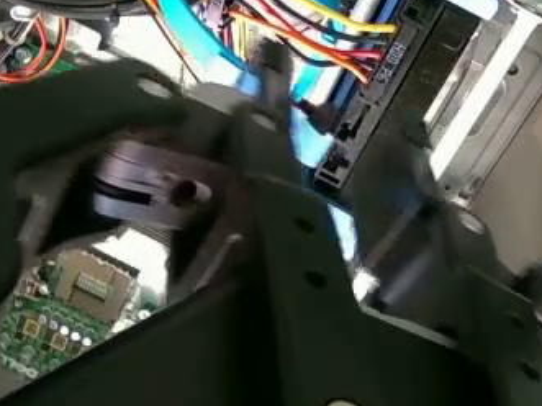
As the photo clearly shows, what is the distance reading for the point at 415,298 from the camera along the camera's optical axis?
109 mm

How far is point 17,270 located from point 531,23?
0.144 meters

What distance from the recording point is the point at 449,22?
0.168m

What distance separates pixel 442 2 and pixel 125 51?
21.7cm

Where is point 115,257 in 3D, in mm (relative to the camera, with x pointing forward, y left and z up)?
(383, 90, -31)

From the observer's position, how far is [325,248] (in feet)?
0.290

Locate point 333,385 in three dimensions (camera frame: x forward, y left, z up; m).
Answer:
(0.069, -0.007, -0.019)

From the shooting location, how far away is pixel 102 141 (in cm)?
9.3

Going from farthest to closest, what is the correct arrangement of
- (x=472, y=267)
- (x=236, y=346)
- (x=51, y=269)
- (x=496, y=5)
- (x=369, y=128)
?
(x=51, y=269) > (x=369, y=128) > (x=496, y=5) > (x=472, y=267) > (x=236, y=346)

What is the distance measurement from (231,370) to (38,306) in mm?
359

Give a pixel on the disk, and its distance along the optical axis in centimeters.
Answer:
[393, 89], 17.6 centimeters

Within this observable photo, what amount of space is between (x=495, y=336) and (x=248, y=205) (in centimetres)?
3.9

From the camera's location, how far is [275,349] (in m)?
0.072

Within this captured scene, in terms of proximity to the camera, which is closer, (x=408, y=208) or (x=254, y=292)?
(x=254, y=292)

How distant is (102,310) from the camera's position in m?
0.399

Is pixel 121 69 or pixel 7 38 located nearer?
pixel 121 69

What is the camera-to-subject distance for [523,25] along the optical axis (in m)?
0.163

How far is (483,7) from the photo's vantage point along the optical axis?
0.157m
